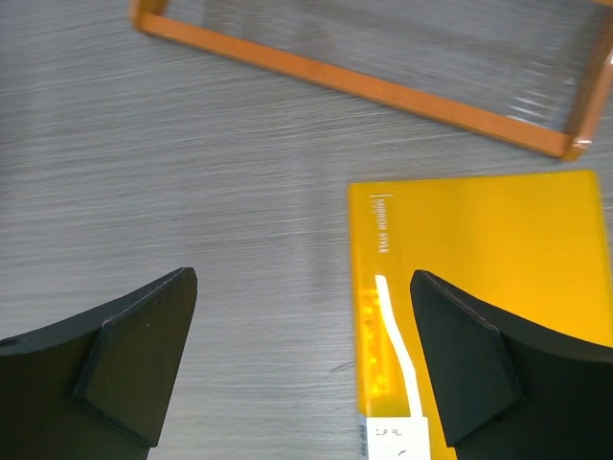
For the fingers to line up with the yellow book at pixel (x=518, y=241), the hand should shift 20.1 cm right.
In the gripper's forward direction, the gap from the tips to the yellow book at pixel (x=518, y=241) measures 13.6 cm.
